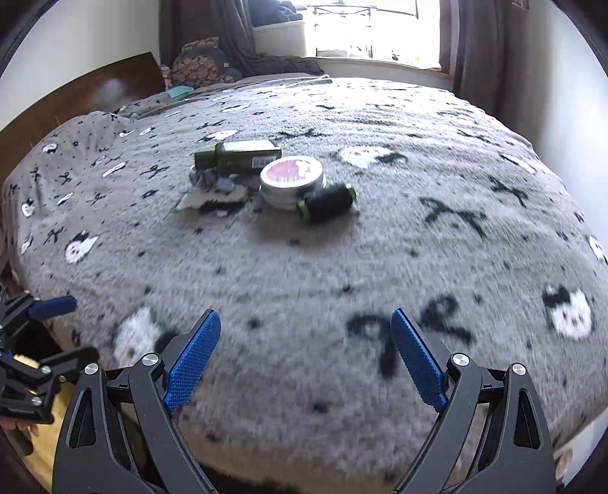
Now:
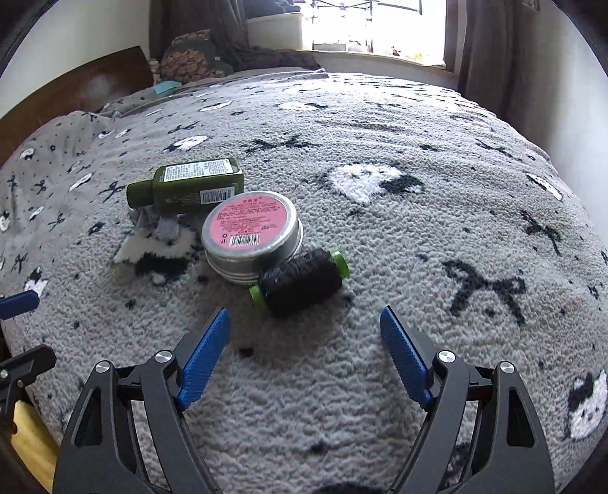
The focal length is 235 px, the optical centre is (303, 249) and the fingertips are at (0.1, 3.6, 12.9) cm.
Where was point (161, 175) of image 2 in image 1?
[222, 147]
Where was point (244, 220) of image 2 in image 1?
[288, 170]
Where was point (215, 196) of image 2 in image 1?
[262, 161]
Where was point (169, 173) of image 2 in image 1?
[227, 146]
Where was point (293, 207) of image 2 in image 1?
[319, 164]
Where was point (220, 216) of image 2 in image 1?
[272, 168]
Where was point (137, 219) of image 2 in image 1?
[197, 180]
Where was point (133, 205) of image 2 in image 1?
[197, 168]
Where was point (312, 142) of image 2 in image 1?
[325, 133]
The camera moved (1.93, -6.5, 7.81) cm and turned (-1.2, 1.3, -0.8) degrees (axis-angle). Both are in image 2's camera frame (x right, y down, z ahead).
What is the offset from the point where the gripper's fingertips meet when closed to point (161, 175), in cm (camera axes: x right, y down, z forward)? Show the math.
In image 1: (222, 147)
Lens distortion: too large to triangulate
Depth ≈ 16.4 cm
Right of the camera ≈ -11.9 cm
Down from the camera ≈ -6.2 cm
Offset = (right, down, depth) − fingertips = (-11.9, -6.2, 16.4) − (0.1, 3.6, 12.9) = (-12.0, -9.8, 3.5) cm
Between the fingers? no
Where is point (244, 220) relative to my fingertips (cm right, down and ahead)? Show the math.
In image 1: (288, 170)
Lens distortion: too large to triangulate
Depth ≈ 14.7 cm
Right of the camera = (x − centre x) × depth / focal length = (244 − 303) × 14.7 / 235 = -3.7 cm
Down from the camera = (y − centre y) × depth / focal length = (220 − 249) × 14.7 / 235 = -1.8 cm
Offset = (right, down, depth) − fingertips = (-3.7, -1.8, 14.7) − (0.1, 3.6, 12.9) = (-3.8, -5.4, 1.8) cm
Between the fingers? no
